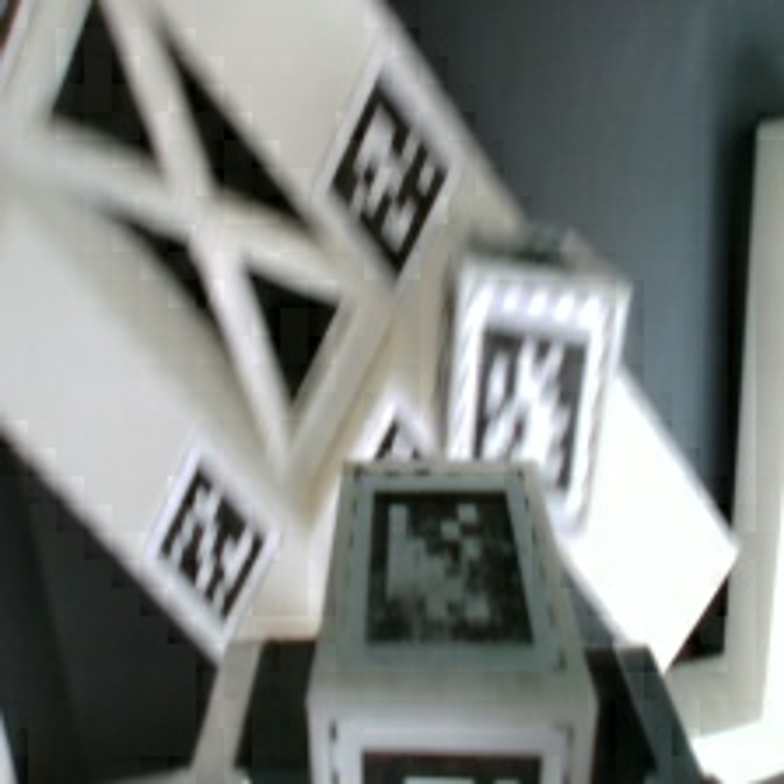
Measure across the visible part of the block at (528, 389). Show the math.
True size ≈ 3.1 cm
Edges: (450, 373), (604, 405)
Apparent size = √((604 − 450)² + (405 − 373)²) = 157 px
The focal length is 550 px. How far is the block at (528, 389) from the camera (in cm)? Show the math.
Depth = focal length × true size / apparent size = 550 × 3.1 / 157 = 10.9 cm
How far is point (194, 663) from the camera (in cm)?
26.4
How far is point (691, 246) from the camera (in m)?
0.24
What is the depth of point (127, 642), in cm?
26.0
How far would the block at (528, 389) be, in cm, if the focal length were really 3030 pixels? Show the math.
Depth = focal length × true size / apparent size = 3030 × 3.1 / 157 = 59.8 cm
